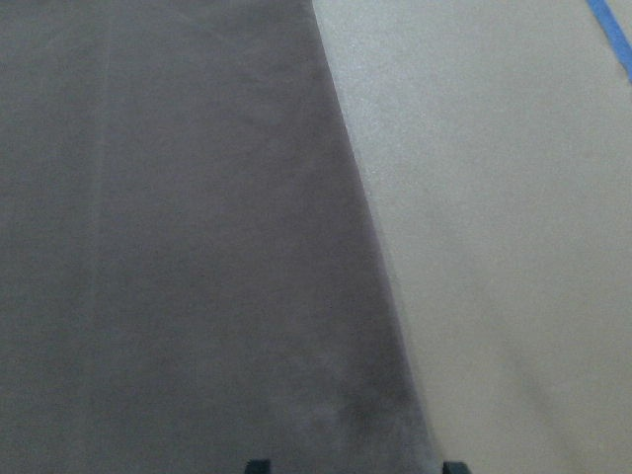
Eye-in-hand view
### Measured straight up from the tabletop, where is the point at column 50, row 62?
It's 0.0 centimeters up.

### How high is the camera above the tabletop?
It's 19.8 centimeters up.

